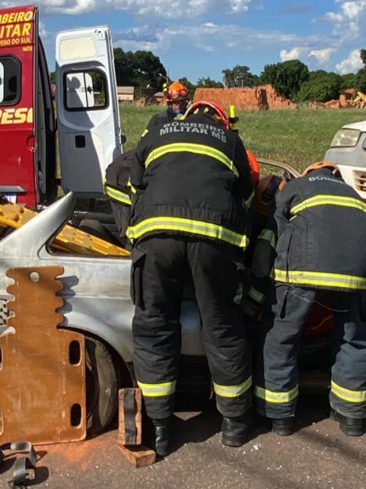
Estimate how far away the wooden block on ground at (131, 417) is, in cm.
329.1
